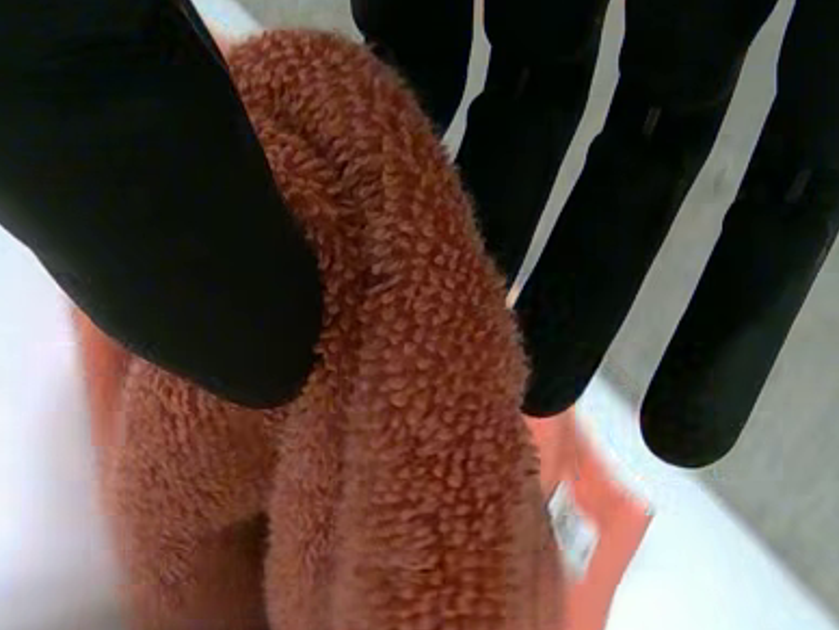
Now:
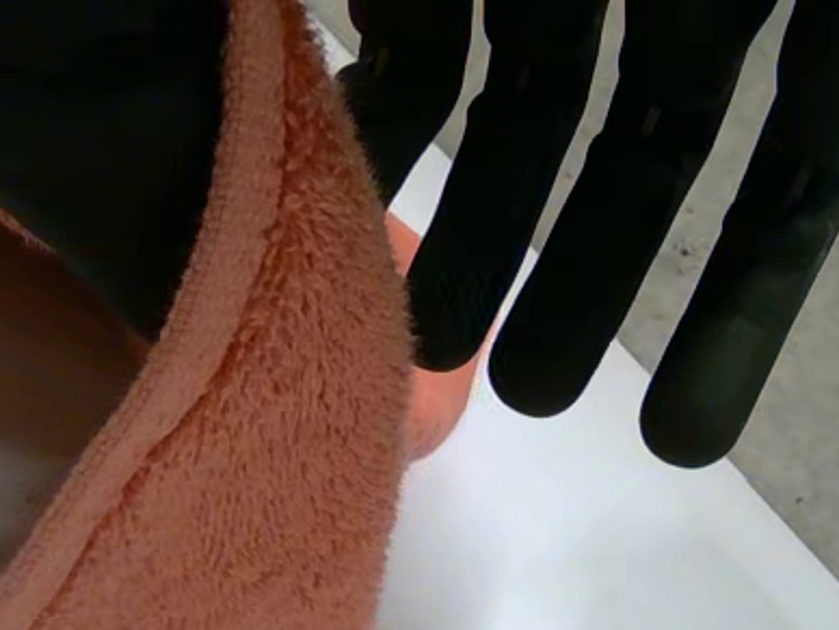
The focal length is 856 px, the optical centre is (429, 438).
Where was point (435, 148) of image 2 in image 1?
hidden
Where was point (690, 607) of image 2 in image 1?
out of view
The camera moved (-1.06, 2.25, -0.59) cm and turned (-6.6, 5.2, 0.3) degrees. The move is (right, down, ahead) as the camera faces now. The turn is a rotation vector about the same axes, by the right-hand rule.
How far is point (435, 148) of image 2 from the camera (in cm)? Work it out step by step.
Match in image 1: hidden, so can't triangulate
Depth ≈ 65.3 cm
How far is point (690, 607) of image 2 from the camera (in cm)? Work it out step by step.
Match in image 1: out of view, so can't triangulate
Depth ≈ 36.9 cm
